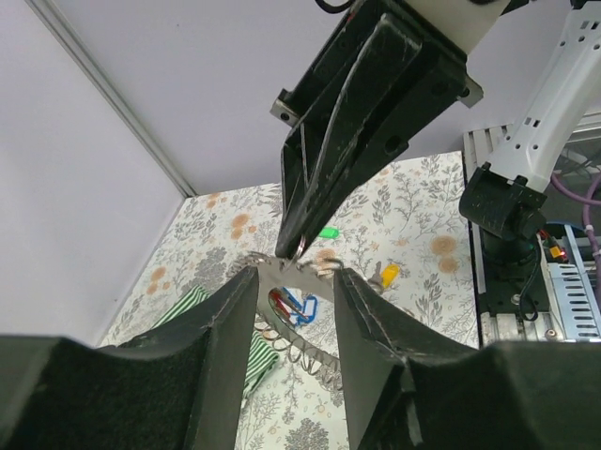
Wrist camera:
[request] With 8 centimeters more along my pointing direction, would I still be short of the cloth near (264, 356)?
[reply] Yes.
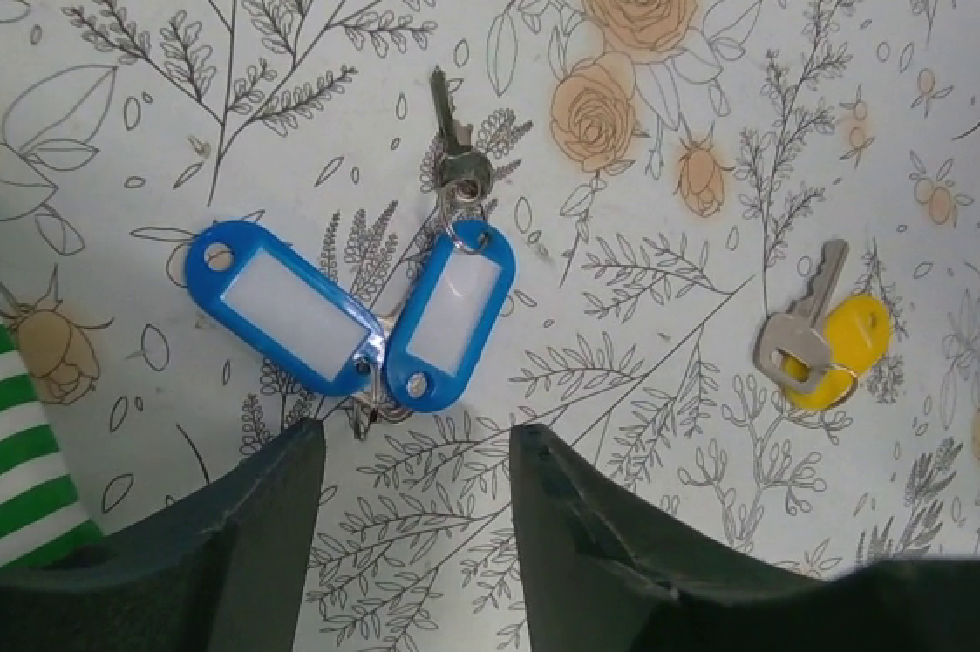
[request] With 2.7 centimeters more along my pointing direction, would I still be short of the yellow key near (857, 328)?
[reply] Yes.
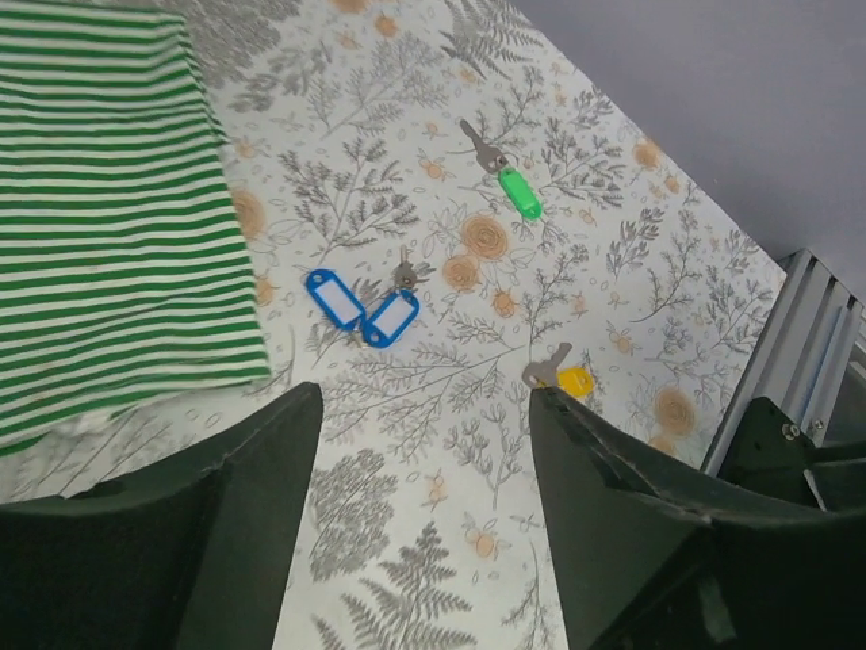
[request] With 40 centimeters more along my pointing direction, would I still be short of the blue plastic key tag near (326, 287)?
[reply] No.
